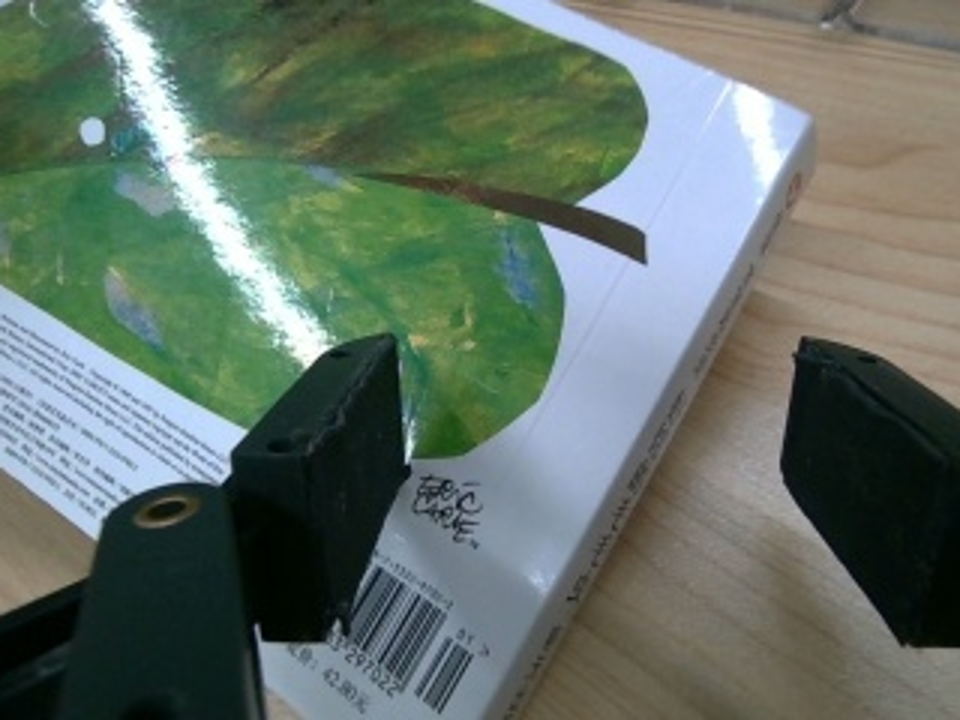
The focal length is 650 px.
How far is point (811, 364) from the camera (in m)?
0.084
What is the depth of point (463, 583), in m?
0.092
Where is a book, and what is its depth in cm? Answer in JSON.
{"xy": [265, 178], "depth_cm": 11.5}
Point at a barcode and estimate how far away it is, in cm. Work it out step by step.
Position in the image: (394, 622)
Edge pixels: (372, 655), (412, 588)
Size in the image = √((412 − 372)² + (655 − 588)²) = 78 px
Actual size ≈ 1.1 cm
Distance = focal length × actual size / size in the image = 650 × 1.1 / 78 = 9.2 cm
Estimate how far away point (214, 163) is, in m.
0.117
